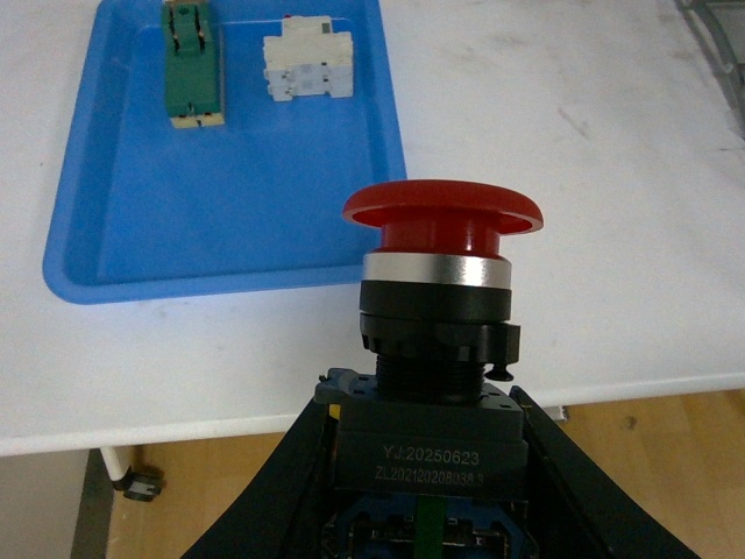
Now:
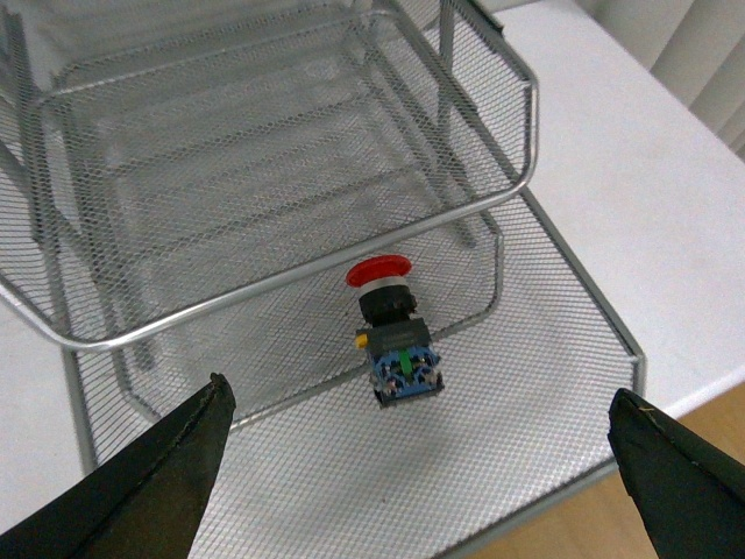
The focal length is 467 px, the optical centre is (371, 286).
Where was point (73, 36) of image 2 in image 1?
out of view
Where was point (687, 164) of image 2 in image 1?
out of view
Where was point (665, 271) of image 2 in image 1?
out of view
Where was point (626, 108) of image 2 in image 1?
out of view
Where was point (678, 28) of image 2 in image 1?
out of view
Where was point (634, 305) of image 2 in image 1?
out of view
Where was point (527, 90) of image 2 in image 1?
out of view
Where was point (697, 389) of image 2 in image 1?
out of view
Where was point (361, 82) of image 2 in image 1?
out of view
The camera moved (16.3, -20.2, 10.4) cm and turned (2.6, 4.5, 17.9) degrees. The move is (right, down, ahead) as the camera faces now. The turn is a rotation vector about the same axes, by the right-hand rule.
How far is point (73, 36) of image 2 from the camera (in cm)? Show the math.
In image 1: out of view, so can't triangulate
Depth by eye ≈ 31.7 cm
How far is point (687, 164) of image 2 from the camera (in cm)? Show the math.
In image 1: out of view, so can't triangulate
Depth by eye ≈ 44.0 cm
